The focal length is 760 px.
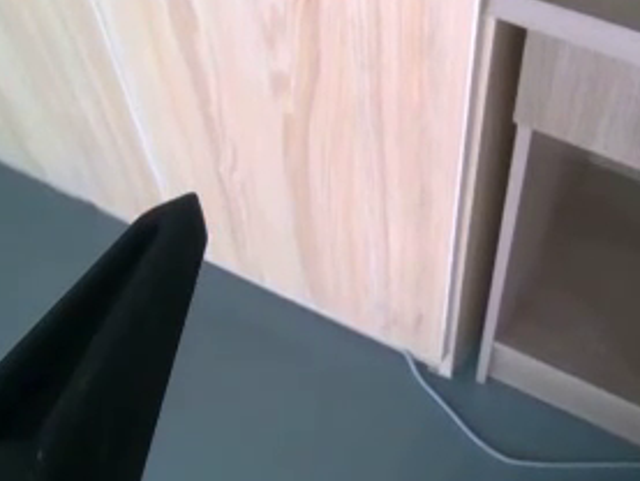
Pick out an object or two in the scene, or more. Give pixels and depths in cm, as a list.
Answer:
- open cubby [634, 280]: 112.6 cm

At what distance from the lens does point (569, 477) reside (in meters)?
1.10

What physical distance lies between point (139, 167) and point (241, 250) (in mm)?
184

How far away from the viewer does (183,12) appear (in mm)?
801

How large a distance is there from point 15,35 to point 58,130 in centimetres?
17.3

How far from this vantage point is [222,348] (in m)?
1.27

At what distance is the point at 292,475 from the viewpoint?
44.55 inches

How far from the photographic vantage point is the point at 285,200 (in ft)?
3.19

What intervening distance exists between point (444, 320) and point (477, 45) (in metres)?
0.46

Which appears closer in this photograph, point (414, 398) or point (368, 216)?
point (368, 216)

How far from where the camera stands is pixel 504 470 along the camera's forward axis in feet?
3.64

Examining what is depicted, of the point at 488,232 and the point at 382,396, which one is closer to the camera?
the point at 488,232

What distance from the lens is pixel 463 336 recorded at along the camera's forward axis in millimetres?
1068

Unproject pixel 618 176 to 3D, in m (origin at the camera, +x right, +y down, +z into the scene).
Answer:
(0.504, -0.106, 1.231)

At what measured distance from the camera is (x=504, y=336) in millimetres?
1083

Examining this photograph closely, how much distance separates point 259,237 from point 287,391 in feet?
0.91

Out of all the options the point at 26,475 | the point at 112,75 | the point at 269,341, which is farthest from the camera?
the point at 269,341

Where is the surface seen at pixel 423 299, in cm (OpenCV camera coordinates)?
(13.7, 7.9, 98.4)
